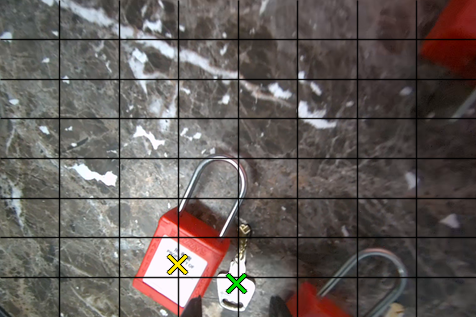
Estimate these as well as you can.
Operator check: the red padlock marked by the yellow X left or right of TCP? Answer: Left.
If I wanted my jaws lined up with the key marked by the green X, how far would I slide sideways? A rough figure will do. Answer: Right 3 mm.
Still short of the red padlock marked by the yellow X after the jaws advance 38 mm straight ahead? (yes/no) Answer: No.
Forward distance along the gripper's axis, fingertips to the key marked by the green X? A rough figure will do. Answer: Roughly 30 mm.
